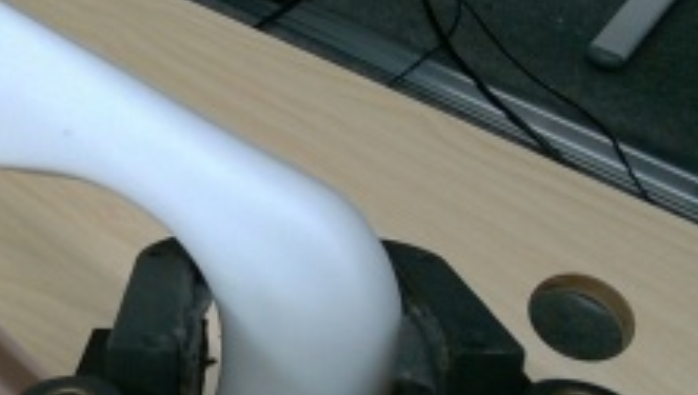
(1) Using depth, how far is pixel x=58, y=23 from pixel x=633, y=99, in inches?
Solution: 43
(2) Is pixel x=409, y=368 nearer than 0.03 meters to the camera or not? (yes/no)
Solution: no
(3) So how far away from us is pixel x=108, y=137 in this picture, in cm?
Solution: 9
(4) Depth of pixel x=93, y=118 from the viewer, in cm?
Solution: 9
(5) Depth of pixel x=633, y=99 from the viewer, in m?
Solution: 1.34
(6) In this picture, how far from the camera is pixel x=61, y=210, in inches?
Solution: 16
